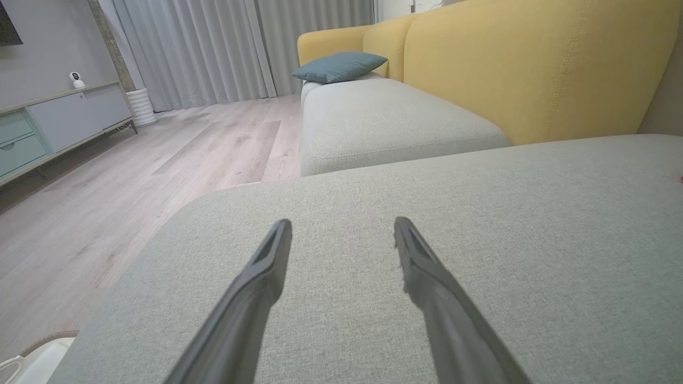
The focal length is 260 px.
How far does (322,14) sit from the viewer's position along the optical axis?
10.268ft

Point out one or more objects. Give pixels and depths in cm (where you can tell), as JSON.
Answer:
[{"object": "low cabinet", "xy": [48, 128]}, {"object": "teal pillow", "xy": [339, 66], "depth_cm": 159.7}]

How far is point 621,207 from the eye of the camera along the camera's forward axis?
0.969 feet

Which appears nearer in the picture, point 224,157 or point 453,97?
point 453,97

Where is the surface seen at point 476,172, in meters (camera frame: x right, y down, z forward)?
(0.213, -0.049, 0.409)

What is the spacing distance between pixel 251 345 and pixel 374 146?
63.3 centimetres

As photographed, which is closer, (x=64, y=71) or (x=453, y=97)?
(x=453, y=97)

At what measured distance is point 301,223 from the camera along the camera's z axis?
34.7 cm

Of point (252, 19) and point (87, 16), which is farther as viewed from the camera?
point (252, 19)

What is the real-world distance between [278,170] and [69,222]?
3.344 feet

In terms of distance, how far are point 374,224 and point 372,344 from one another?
14.6cm

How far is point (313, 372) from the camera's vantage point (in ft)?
0.65

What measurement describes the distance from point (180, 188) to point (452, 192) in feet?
4.67

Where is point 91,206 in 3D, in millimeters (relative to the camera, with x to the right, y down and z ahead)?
(-1292, 14, 1295)

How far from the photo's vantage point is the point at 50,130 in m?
1.65

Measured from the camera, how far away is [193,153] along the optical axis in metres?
1.82

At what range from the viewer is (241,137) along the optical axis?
6.628ft

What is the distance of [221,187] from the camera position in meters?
1.31
